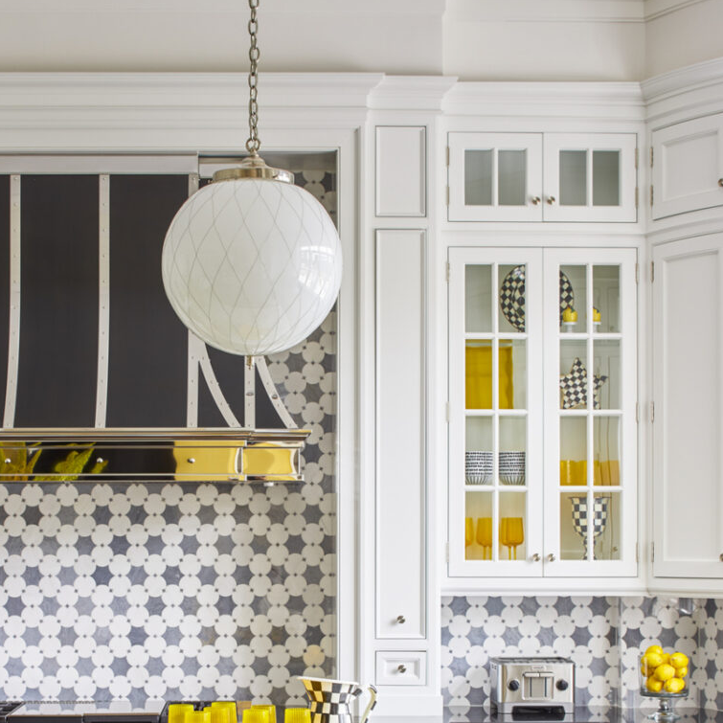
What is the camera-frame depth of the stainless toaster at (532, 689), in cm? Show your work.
Edges: (491, 689), (574, 689)
Real size parallel to the image plane ≈ 28.2 cm
Size in pixels = 574 − 491 = 83 px
Focal length ≈ 1330 px
Distance from the camera = focal length × real size / size in pixels = 1330 × 28.2 / 83 = 451.9 cm
